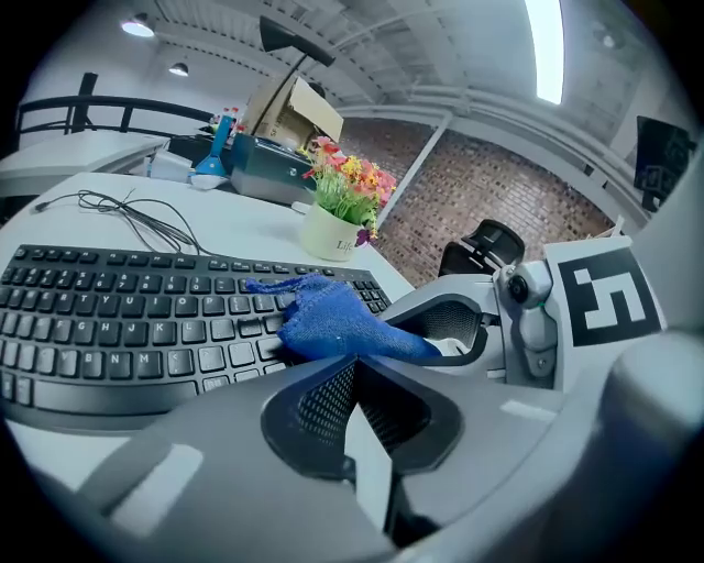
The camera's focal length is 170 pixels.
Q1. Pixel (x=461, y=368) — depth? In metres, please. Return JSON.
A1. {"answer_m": 0.087}

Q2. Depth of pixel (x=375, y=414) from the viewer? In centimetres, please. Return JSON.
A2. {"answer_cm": 8.2}

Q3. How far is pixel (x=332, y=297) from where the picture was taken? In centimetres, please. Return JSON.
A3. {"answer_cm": 11.2}

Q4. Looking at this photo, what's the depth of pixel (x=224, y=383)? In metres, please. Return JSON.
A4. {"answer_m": 0.072}

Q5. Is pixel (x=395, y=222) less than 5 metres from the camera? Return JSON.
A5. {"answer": true}

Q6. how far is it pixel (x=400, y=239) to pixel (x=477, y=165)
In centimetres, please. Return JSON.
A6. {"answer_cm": 136.7}

